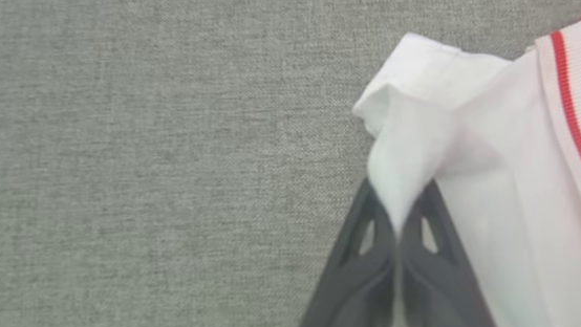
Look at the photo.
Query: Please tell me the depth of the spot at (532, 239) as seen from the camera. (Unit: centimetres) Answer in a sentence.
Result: The z-distance from the camera to the spot at (532, 239) is 12.8 cm.
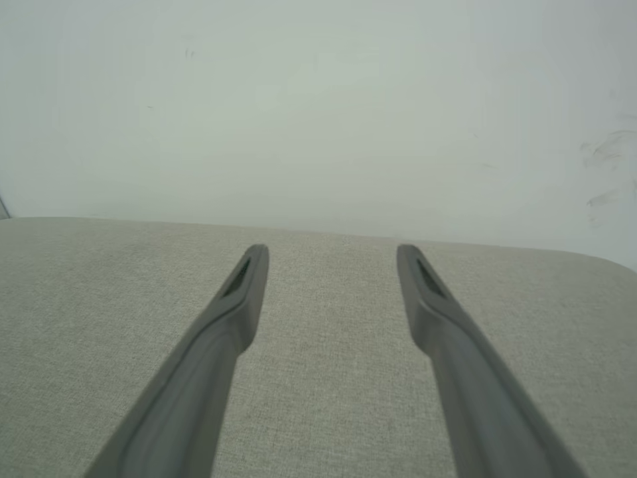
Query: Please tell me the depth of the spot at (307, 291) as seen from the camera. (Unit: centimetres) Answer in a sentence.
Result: The z-distance from the camera to the spot at (307, 291) is 35.6 cm.
